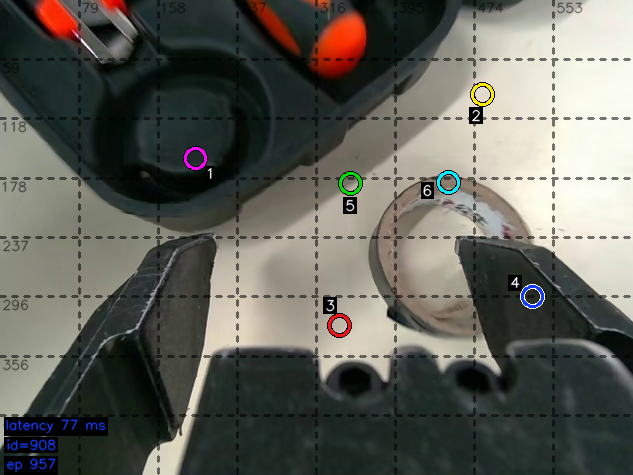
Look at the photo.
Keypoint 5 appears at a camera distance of 135 mm.
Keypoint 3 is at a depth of 123 mm.
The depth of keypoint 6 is 129 mm.
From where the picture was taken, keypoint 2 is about 143 mm away.
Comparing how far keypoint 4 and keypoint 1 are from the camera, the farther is keypoint 1.
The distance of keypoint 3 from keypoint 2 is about 98 mm.
